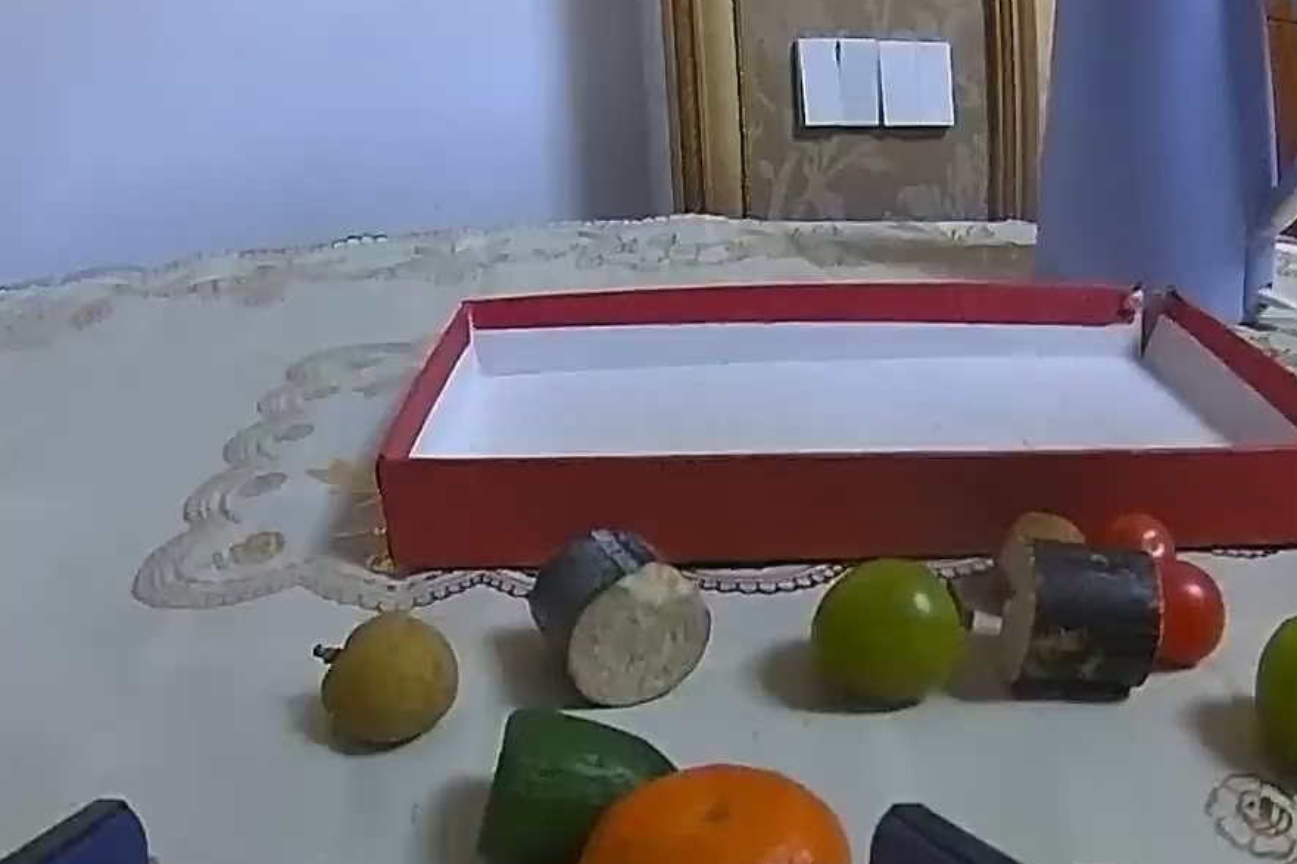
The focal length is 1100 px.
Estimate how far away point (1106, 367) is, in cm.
43.1
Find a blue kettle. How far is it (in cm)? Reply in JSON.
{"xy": [1166, 187], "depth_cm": 48.8}
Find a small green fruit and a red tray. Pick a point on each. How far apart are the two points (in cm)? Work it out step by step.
Small green fruit: pixel (389, 685), depth ≈ 22.7 cm
Red tray: pixel (716, 420), depth ≈ 40.2 cm
Difference across the image ≈ 12.6 cm
Depth difference = 40.2 − 22.7 = 17.5 cm
Total distance = √(difference across the image² + depth difference²) = √(12.6² + 17.5²) = 21.6 cm
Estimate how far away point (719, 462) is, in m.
0.29
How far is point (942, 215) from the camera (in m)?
1.05
